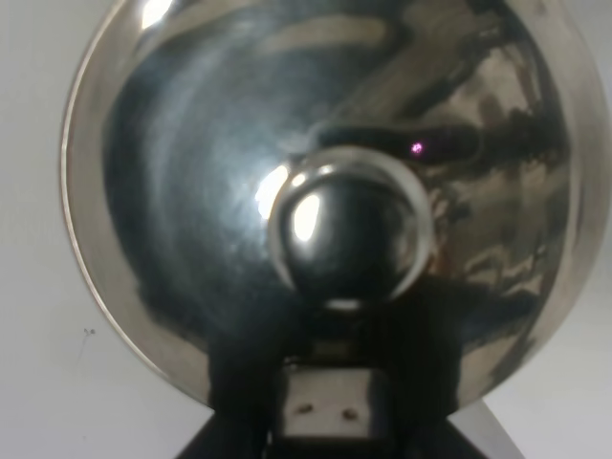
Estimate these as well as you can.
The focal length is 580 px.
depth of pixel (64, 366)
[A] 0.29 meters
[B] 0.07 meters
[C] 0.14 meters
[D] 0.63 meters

A

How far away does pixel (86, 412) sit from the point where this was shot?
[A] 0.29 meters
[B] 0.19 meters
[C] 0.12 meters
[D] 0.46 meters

A

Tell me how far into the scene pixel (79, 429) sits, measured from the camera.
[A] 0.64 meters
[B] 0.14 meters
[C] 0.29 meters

C

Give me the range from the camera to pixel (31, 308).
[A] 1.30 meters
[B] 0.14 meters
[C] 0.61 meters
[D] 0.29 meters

D

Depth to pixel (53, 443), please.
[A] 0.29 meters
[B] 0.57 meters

A

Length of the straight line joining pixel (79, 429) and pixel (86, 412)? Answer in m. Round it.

0.01 meters.

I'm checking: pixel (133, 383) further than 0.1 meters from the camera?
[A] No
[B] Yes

B

